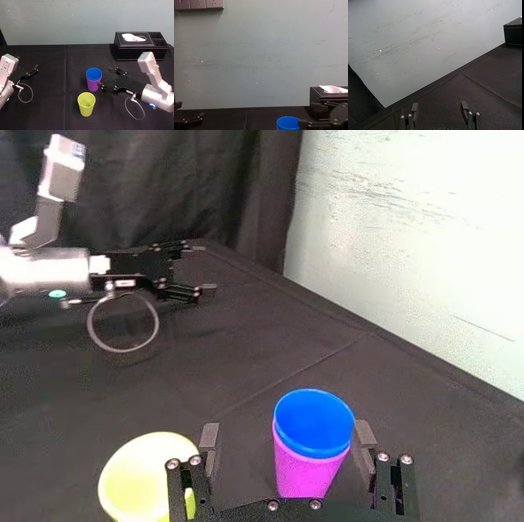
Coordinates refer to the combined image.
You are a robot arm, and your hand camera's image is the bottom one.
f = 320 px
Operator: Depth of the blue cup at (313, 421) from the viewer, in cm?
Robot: It's roughly 28.7 centimeters from the lens.
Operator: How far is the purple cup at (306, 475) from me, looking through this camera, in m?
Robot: It's 0.240 meters away.
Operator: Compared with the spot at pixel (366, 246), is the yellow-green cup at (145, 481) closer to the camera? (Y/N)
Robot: Y
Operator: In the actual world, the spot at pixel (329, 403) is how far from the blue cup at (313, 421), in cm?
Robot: ~2.7 centimeters
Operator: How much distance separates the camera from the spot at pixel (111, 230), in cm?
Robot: Around 76.5 centimeters.
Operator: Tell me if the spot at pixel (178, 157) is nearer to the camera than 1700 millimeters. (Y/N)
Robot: Y
